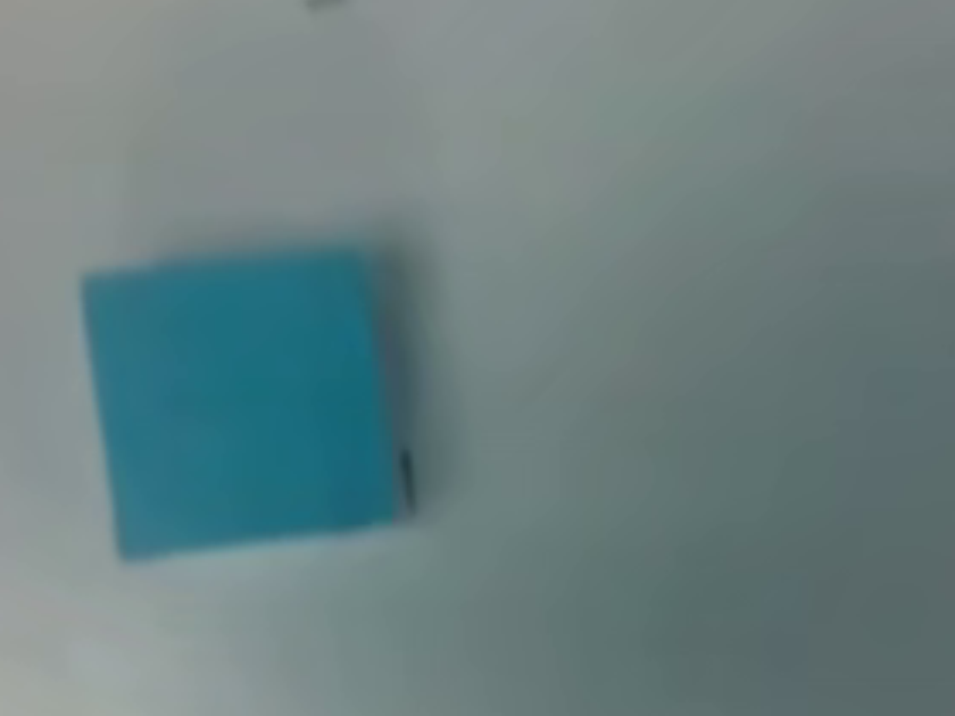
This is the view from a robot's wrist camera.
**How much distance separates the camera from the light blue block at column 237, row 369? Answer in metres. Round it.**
Around 0.31 m

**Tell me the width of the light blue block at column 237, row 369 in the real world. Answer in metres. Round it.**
Around 0.04 m

